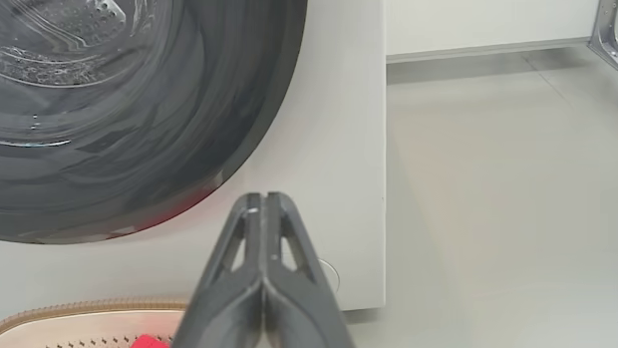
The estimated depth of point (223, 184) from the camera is 0.47 m.
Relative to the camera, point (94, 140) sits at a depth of 0.42 m.
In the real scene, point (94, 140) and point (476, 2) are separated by 0.83 m, point to point.
